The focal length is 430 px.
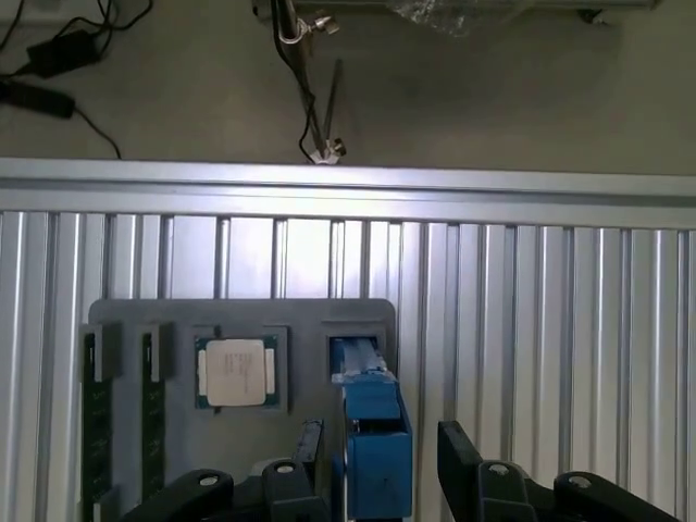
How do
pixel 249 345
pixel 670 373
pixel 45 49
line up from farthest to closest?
1. pixel 45 49
2. pixel 670 373
3. pixel 249 345

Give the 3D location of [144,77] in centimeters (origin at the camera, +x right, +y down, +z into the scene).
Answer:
(-54.9, -50.8, 114.5)

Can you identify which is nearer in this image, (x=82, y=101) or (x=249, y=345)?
(x=249, y=345)

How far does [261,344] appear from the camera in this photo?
26.8cm

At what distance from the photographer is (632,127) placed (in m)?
1.150

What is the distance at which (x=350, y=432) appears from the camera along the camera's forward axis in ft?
0.437

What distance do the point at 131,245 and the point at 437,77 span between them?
1.067 meters

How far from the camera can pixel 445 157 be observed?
1140 mm

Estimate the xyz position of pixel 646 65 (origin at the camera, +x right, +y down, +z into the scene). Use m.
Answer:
(0.820, -0.549, 1.160)

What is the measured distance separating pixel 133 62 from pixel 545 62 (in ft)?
3.676

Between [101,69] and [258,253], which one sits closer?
[258,253]

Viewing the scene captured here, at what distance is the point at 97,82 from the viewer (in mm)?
1142

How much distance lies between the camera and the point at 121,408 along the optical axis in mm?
281

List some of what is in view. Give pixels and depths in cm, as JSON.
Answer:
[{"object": "grey holder", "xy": [143, 314], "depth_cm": 28.2}]

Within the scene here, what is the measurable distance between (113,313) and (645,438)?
36.8 cm

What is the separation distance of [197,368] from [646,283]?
1.012 feet

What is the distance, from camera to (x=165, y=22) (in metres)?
1.153

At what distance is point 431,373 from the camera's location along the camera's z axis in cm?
29.0
